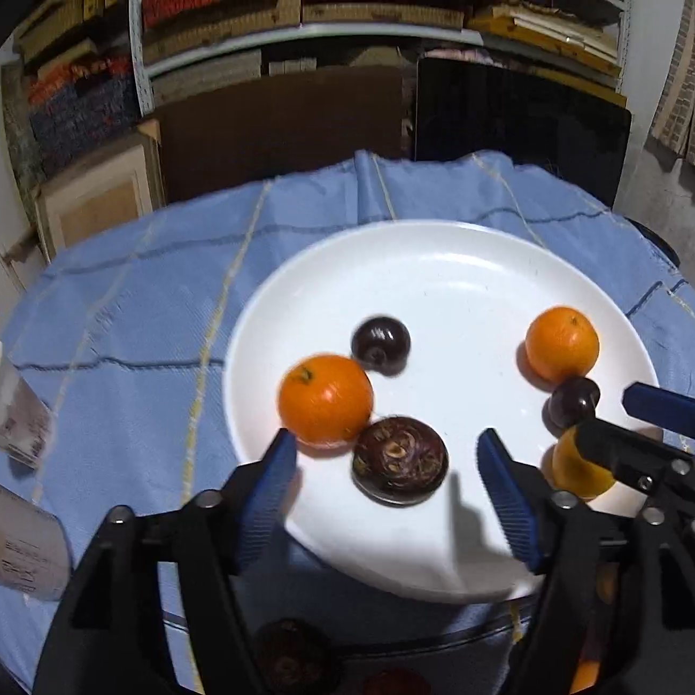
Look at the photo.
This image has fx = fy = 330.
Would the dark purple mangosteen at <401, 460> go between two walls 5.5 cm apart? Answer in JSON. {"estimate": true}
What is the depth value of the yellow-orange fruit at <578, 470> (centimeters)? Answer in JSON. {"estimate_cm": 12.4}
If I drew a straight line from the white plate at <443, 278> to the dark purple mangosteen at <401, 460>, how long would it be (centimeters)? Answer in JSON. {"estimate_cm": 15.7}
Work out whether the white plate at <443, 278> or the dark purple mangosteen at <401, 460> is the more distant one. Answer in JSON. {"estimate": "white plate"}
